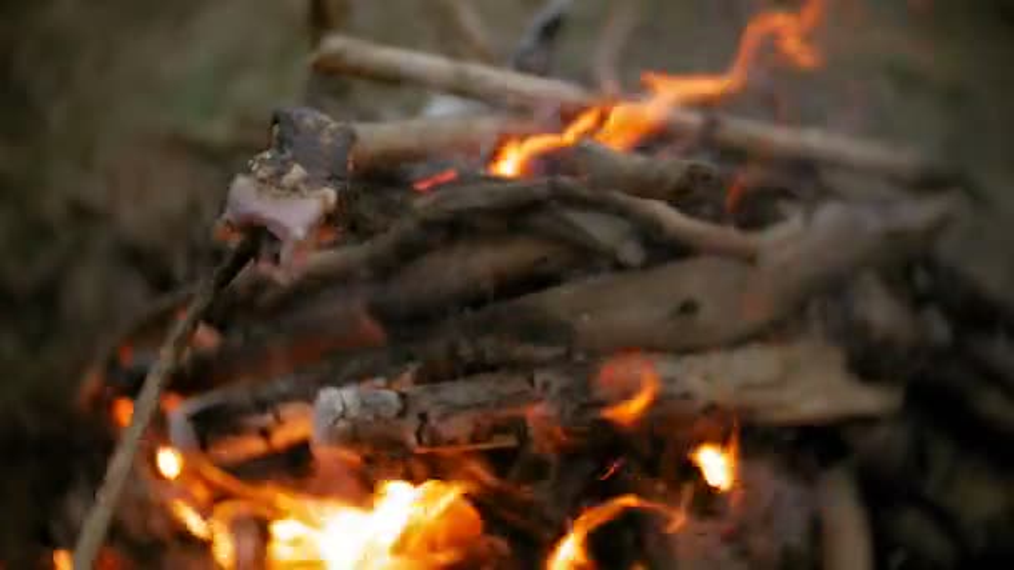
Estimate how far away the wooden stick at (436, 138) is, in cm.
151.8
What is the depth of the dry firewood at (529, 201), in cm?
149.1
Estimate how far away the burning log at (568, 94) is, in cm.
159.7
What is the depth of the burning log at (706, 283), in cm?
150.9
